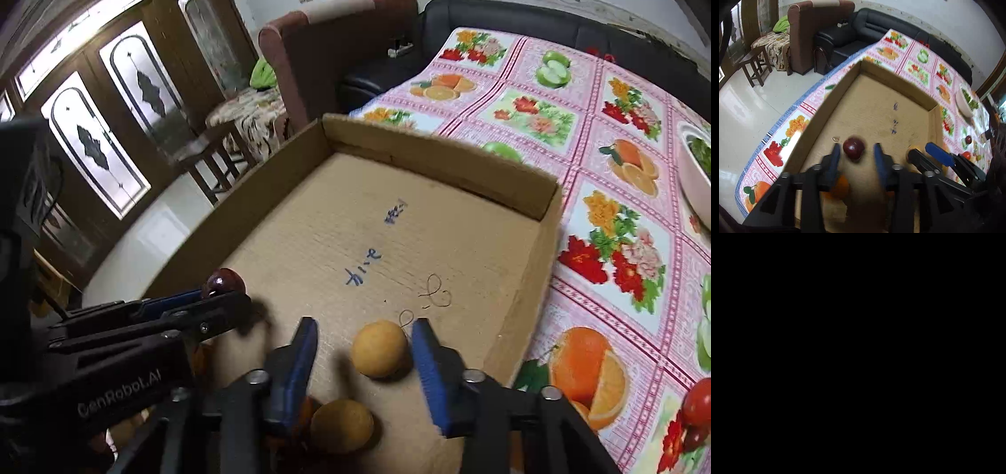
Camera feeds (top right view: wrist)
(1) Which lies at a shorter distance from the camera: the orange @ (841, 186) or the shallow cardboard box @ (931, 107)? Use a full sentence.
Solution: Of the orange @ (841, 186) and the shallow cardboard box @ (931, 107), the lower depth value goes to the orange.
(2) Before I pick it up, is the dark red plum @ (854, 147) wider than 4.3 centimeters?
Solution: No
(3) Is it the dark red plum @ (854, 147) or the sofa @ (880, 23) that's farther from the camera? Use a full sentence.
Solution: Looking at the dark red plum @ (854, 147) and the sofa @ (880, 23), the one further back is the sofa.
